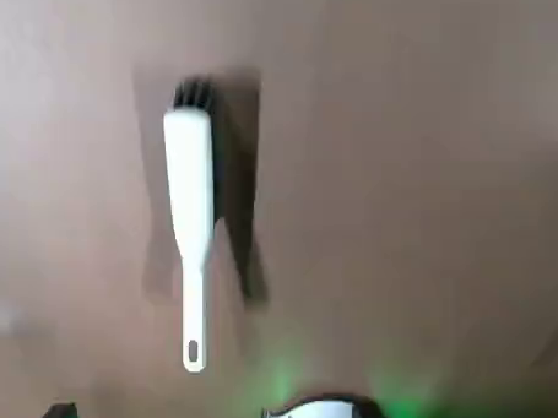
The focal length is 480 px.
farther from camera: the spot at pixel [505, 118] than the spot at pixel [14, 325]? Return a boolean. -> false
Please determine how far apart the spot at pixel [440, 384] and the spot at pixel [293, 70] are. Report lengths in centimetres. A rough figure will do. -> 46 centimetres
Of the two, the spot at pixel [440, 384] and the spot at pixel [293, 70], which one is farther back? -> the spot at pixel [440, 384]
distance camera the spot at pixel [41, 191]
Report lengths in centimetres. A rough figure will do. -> 49 centimetres
